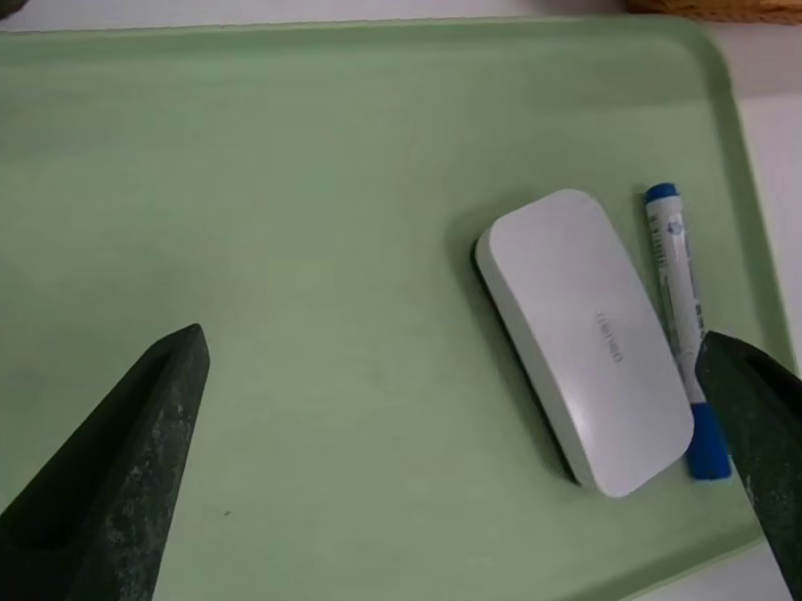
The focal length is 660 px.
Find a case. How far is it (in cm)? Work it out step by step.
Position in the image: (583, 340)
Edges: (528, 205), (652, 477)
Span in pixels = √((652 - 528)² + (477 - 205)²) = 299 px
Physical span ≈ 12.9 cm
Distance = focal length · physical span / span in pixels = 660 · 12.9 / 299 = 28.5 cm
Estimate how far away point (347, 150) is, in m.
0.276
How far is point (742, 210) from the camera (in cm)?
34.8
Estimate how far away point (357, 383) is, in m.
0.270
